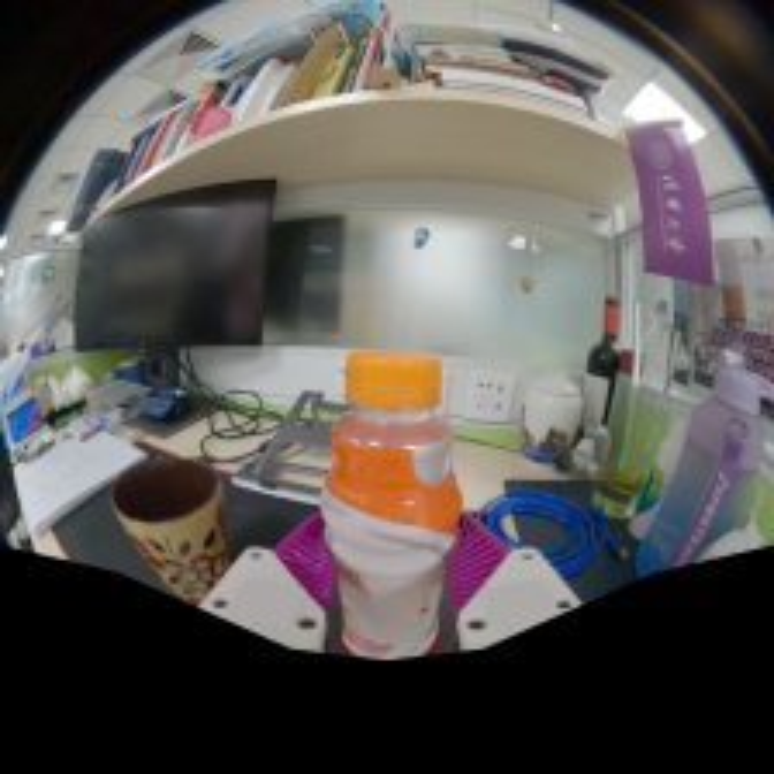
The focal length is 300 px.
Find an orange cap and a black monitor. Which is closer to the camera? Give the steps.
Orange cap: pixel (381, 381), depth ≈ 9.5 cm
Black monitor: pixel (164, 274), depth ≈ 42.8 cm
Comparison: 9.5 < 42.8
Closer: orange cap
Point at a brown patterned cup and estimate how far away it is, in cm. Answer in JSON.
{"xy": [188, 499], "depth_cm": 18.8}
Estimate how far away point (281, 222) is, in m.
0.508
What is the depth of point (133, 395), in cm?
45.5
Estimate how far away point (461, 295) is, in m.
0.496
